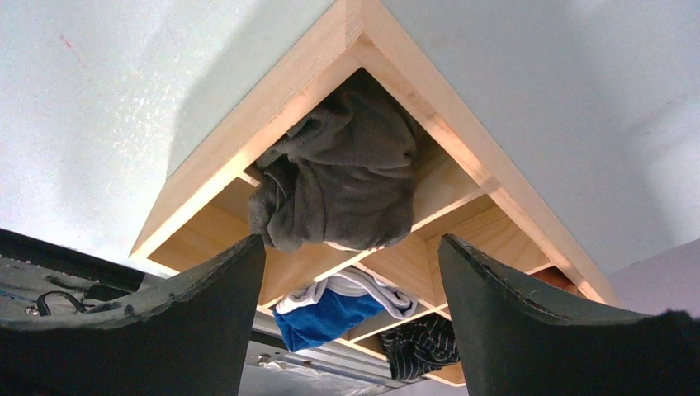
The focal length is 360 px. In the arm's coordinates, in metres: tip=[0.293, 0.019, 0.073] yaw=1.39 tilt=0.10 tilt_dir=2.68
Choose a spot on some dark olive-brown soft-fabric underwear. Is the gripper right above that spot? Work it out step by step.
Dark olive-brown soft-fabric underwear: at (338, 176)
Going straight down, the gripper lands at: (351, 240)
Gap right in the image ≈ -0.005 m
Gap up in the image ≈ 0.026 m
Image right, in the arm's axes = (cos(yaw), sin(yaw)) = (cos(1.39), sin(1.39)) = (0.180, 0.984)
Image up, in the arm's axes = (-sin(yaw), cos(yaw)) = (-0.984, 0.180)
Move = gap right × image right + gap up × image up = -0.005 × (0.180, 0.984) + 0.026 × (-0.984, 0.180) = (-0.026, 0.000) m
New position = tip + move = (0.293, 0.019) + (-0.026, 0.000) = (0.267, 0.019) m
Length of the move = √((-0.026)² + 0.000²) = 0.026 m
Lined up (within 0.02 m)? 0.026 ≥ 0.02, so no
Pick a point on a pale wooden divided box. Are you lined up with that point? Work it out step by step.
Pale wooden divided box: at (273, 108)
Going straight down, the gripper lands at: (351, 240)
Gap right in the image ≈ -0.027 m
Gap up in the image ≈ 0.053 m
Image right, in the arm's axes = (cos(yaw), sin(yaw)) = (cos(1.39), sin(1.39)) = (0.180, 0.984)
Image up, in the arm's axes = (-sin(yaw), cos(yaw)) = (-0.984, 0.180)
Move = gap right × image right + gap up × image up = -0.027 × (0.180, 0.984) + 0.053 × (-0.984, 0.180) = (-0.057, -0.017) m
New position = tip + move = (0.293, 0.019) + (-0.057, -0.017) = (0.236, 0.002) m
Length of the move = √((-0.057)² + (-0.017)²) = 0.059 m
Lined up (within 0.02 m)? 0.059 ≥ 0.02, so no
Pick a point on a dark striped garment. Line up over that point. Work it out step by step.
Dark striped garment: at (421, 347)
Going straight down, the gripper lands at: (351, 240)
Gap right in the image ≈ 0.050 m
Gap up in the image ≈ -0.138 m
Image right, in the arm's axes = (cos(yaw), sin(yaw)) = (cos(1.39), sin(1.39)) = (0.180, 0.984)
Image up, in the arm's axes = (-sin(yaw), cos(yaw)) = (-0.984, 0.180)
Move = gap right × image right + gap up × image up = 0.050 × (0.180, 0.984) + (-0.138) × (-0.984, 0.180) = (0.145, 0.024) m
New position = tip + move = (0.293, 0.019) + (0.145, 0.024) = (0.438, 0.043) m
Length of the move = √(0.145² + 0.024²) = 0.147 m
Already lined up (within 0.02 m)? 0.147 ≥ 0.02, so no
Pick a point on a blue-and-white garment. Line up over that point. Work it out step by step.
Blue-and-white garment: at (330, 309)
Going straight down, the gripper lands at: (351, 240)
Gap right in the image ≈ -0.013 m
Gap up in the image ≈ -0.074 m
Image right, in the arm's axes = (cos(yaw), sin(yaw)) = (cos(1.39), sin(1.39)) = (0.180, 0.984)
Image up, in the arm's axes = (-sin(yaw), cos(yaw)) = (-0.984, 0.180)
Move = gap right × image right + gap up × image up = -0.013 × (0.180, 0.984) + (-0.074) × (-0.984, 0.180) = (0.070, -0.026) m
New position = tip + move = (0.293, 0.019) + (0.070, -0.026) = (0.363, -0.007) m
Length of the move = √(0.070² + (-0.026)²) = 0.075 m
Already lined up (within 0.02 m)? 0.075 ≥ 0.02, so no
